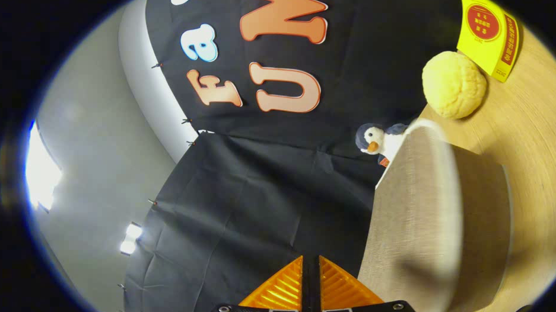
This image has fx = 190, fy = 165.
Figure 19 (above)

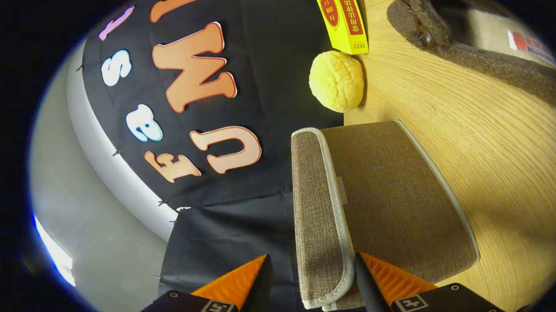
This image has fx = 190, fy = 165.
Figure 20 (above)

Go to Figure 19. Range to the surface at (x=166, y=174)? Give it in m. 2.343
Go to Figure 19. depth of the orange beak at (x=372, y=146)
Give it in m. 0.484
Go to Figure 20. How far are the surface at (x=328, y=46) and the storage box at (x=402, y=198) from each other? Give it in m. 0.612
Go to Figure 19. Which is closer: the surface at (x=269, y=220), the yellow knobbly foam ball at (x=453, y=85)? yellow knobbly foam ball at (x=453, y=85)
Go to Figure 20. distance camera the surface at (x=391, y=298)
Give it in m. 0.059
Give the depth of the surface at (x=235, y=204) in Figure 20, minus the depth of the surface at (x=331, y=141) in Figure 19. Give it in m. 0.244
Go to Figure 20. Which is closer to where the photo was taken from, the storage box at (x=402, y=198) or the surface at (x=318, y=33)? storage box at (x=402, y=198)
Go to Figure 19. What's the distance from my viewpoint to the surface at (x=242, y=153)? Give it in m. 1.235
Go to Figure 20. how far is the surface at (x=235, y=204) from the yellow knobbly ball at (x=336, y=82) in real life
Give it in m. 1.102
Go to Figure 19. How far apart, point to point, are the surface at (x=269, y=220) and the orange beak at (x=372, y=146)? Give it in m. 0.664
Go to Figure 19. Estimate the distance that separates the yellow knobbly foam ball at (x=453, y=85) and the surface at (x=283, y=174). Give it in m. 0.953
